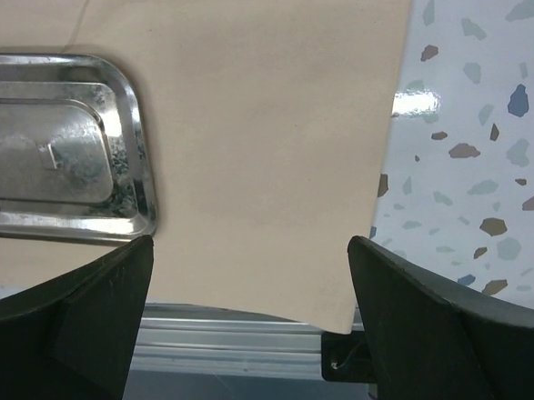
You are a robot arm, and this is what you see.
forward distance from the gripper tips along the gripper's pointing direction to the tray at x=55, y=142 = 139 millimeters.
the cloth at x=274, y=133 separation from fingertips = 134 millimeters.
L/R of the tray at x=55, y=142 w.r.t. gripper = Left.
